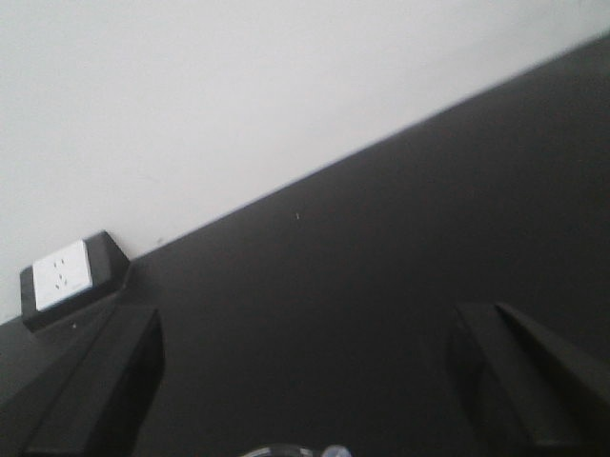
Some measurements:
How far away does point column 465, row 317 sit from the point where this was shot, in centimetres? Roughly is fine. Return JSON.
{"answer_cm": 11}

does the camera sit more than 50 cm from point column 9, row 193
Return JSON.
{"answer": true}

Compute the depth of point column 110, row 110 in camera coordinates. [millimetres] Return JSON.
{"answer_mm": 663}

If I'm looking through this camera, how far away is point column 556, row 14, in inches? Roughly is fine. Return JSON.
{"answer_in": 28}

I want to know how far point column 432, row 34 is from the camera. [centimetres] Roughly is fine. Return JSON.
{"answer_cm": 70}

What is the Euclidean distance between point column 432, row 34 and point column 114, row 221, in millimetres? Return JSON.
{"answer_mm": 555}

